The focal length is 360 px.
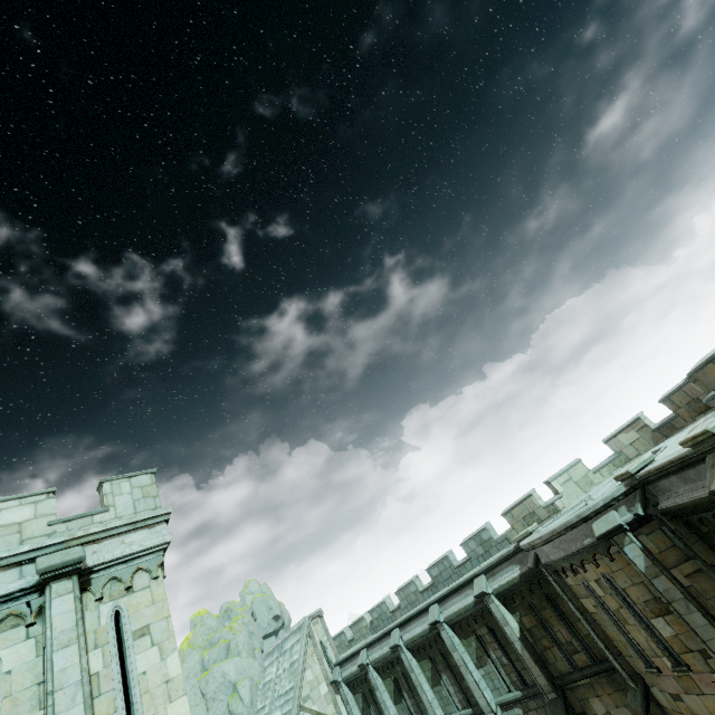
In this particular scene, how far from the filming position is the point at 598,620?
11977 millimetres

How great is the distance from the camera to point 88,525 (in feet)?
26.9

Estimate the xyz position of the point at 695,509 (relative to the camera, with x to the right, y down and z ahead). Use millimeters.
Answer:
(8397, 3789, 8883)

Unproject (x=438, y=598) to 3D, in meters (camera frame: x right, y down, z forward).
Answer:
(4.13, 12.29, 18.25)

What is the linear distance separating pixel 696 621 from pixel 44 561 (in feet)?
50.5

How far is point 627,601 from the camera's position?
1072 cm

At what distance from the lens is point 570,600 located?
12.5 meters

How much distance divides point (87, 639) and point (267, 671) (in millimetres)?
28359

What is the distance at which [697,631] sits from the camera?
9156 millimetres

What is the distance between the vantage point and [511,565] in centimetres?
1574

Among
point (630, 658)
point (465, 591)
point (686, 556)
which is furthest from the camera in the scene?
point (465, 591)

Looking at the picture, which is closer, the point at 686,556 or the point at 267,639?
the point at 686,556

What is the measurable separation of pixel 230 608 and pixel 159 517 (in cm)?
4942

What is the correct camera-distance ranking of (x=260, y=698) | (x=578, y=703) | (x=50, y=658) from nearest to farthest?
(x=50, y=658)
(x=578, y=703)
(x=260, y=698)

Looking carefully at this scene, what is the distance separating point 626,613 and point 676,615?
1.62 meters

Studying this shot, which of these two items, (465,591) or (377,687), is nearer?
(465,591)

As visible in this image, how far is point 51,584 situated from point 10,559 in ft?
3.15

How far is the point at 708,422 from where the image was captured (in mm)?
7535

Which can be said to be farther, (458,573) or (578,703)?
(458,573)

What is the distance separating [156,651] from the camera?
292 inches

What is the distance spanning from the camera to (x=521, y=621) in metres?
15.5

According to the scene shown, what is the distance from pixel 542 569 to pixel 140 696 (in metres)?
13.0

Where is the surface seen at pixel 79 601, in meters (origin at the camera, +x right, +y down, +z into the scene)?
(-5.55, 4.88, 7.14)
